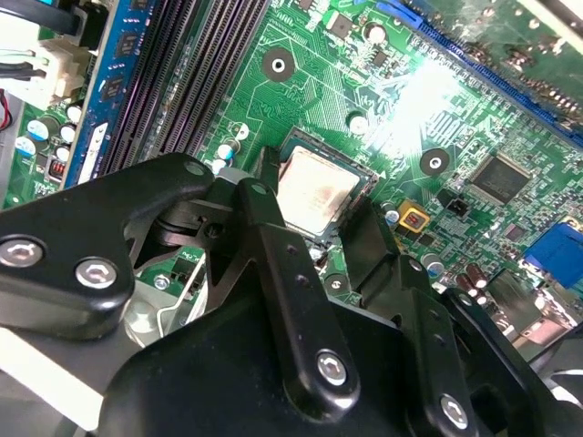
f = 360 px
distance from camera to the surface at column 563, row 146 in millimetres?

The picture puts the surface at column 563, row 146 at a depth of 146 millimeters.

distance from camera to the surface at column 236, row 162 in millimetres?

The picture puts the surface at column 236, row 162 at a depth of 152 millimeters.

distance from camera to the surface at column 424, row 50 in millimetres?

The picture puts the surface at column 424, row 50 at a depth of 130 millimeters.

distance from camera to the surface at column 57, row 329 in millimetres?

The picture puts the surface at column 57, row 329 at a depth of 60 millimeters.

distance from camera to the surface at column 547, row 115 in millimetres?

The picture puts the surface at column 547, row 115 at a depth of 129 millimeters.

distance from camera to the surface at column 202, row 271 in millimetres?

The picture puts the surface at column 202, row 271 at a depth of 175 millimeters.

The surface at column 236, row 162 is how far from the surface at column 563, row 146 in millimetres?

The segment joining the surface at column 563, row 146 and the surface at column 236, row 162 has a length of 135 millimeters.

